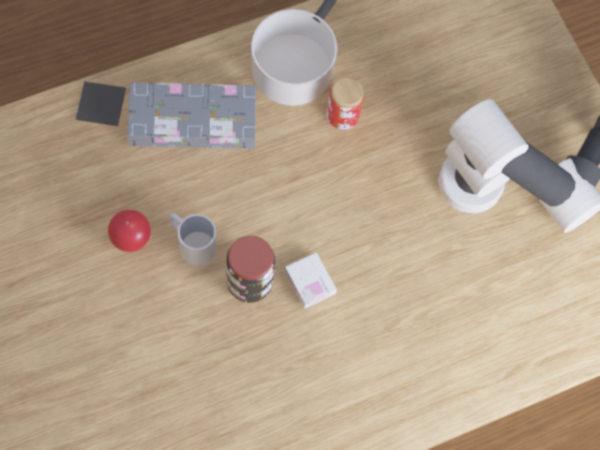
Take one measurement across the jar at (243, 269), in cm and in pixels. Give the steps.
Actual size ≈ 8.7 cm
Edges: (226, 269), (274, 269)
Size in the image = 274 − 226 = 48 px
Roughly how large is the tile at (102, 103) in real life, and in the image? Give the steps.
Actual size ≈ 8.5 cm
Edges: (79, 100), (121, 107)
Size in the image = √((121 − 79)² + (107 − 100)²) = 43 px
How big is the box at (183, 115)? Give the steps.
Actual size ≈ 24.7 cm
Edges: (129, 114), (254, 117)
Size in the image = √((254 − 129)² + (117 − 114)²) = 125 px
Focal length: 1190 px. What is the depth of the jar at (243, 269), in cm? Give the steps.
Distance = focal length × actual size / size in the image = 1190 × 8.7 / 48 = 215.7 cm
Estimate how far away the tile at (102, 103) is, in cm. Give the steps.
Distance = focal length × actual size / size in the image = 1190 × 8.5 / 43 = 235.2 cm
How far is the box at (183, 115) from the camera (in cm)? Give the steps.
Distance = focal length × actual size / size in the image = 1190 × 24.7 / 125 = 235.1 cm
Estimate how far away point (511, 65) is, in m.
2.478
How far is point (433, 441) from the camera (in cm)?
219.6
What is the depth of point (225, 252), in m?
2.301
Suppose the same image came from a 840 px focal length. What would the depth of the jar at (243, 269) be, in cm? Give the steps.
Distance = focal length × actual size / size in the image = 840 × 8.7 / 48 = 152.2 cm
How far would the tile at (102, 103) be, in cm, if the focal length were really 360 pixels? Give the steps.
Distance = focal length × actual size / size in the image = 360 × 8.5 / 43 = 71.2 cm
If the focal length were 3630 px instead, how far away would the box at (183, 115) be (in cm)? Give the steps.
Distance = focal length × actual size / size in the image = 3630 × 24.7 / 125 = 717.3 cm
